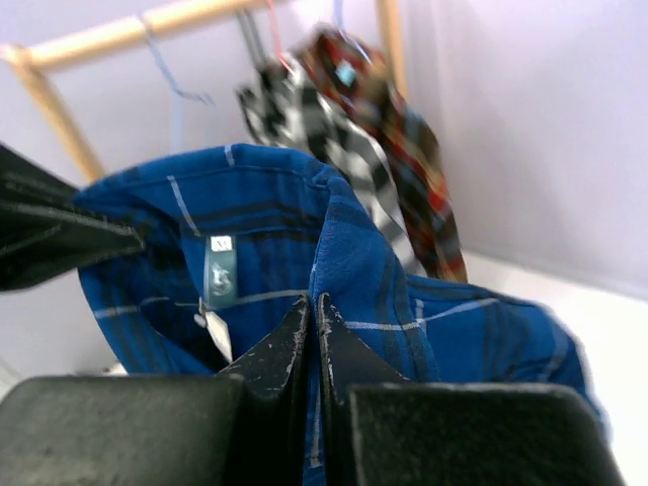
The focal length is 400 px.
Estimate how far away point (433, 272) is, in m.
0.643
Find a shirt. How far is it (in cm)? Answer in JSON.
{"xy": [354, 81], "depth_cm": 63.1}
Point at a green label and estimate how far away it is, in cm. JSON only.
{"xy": [221, 280], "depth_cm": 19.3}
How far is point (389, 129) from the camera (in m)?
0.597
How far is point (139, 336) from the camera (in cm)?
19.5
